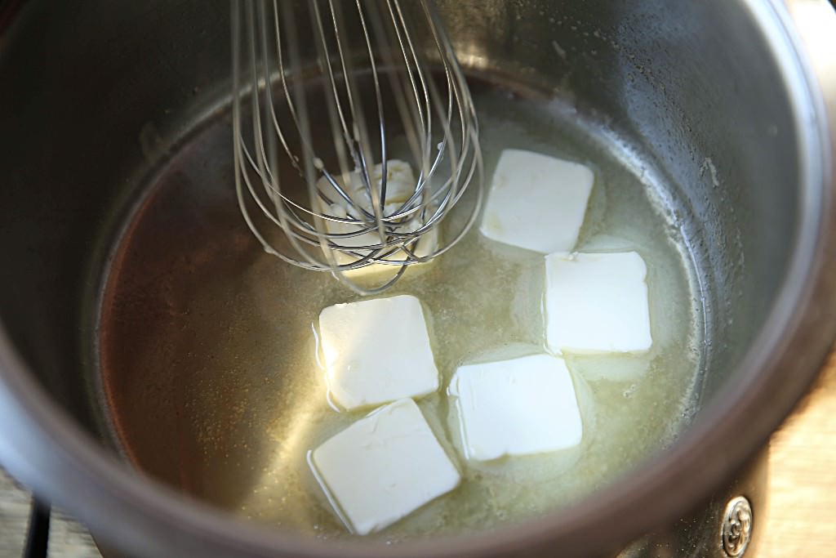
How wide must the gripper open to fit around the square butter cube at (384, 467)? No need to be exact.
3 cm

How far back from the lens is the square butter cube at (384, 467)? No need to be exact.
31 cm

